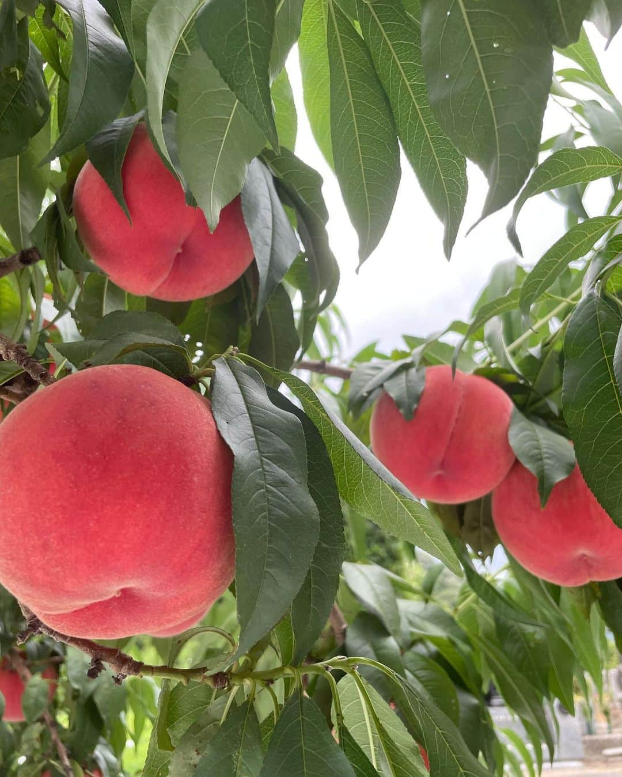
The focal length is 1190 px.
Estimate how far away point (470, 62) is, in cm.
38.9
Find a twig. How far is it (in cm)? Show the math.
Location: (118, 657)
Edges: (25, 629), (226, 687)
Size in pixels = sqrt((226 - 25)^2 + (687 - 629)^2) = 209 px
Actual size: about 8.3 cm
Distance = focal length * actual size / size in pixels = 1190 * 8.3 / 209 = 47.3 cm
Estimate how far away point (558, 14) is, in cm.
37.8
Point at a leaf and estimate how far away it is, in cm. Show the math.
Location: (265, 499)
Edges: (251, 368), (277, 620)
Size in pixels = sqrt((277 - 251)^2 + (620 - 368)^2) = 253 px
Actual size: about 8.7 cm
Distance = focal length * actual size / size in pixels = 1190 * 8.7 / 253 = 40.9 cm
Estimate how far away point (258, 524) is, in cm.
39.9
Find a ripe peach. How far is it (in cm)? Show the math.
Location: (157, 231)
Edges: (78, 178), (235, 279)
Size in pixels = sqrt((235 - 78)^2 + (279 - 178)^2) = 187 px
Actual size: about 8.7 cm
Distance = focal length * actual size / size in pixels = 1190 * 8.7 / 187 = 55.4 cm
